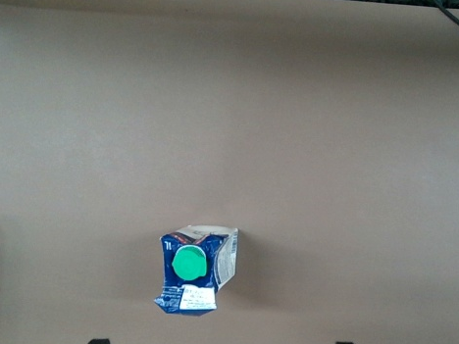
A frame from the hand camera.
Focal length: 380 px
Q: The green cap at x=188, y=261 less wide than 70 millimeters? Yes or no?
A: Yes.
